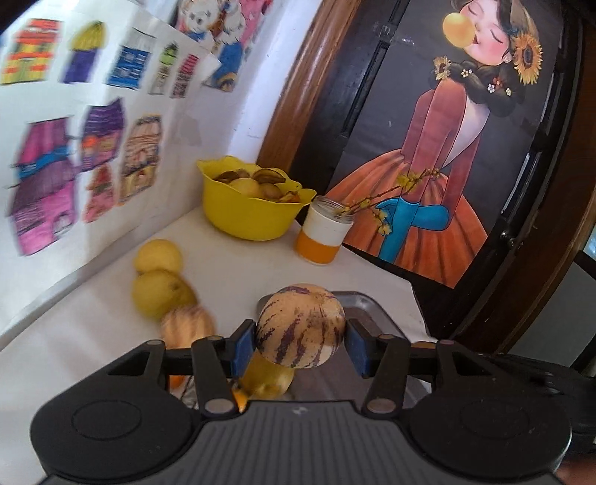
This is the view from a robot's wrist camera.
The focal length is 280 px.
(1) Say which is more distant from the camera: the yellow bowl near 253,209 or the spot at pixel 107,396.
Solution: The yellow bowl near 253,209
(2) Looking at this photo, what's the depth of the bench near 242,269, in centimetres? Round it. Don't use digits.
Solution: Thirty-nine centimetres
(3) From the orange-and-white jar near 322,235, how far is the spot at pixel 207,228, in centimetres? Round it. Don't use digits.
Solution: Nineteen centimetres
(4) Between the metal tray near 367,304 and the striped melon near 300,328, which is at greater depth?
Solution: The metal tray
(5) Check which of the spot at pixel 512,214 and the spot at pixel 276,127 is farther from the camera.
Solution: The spot at pixel 512,214
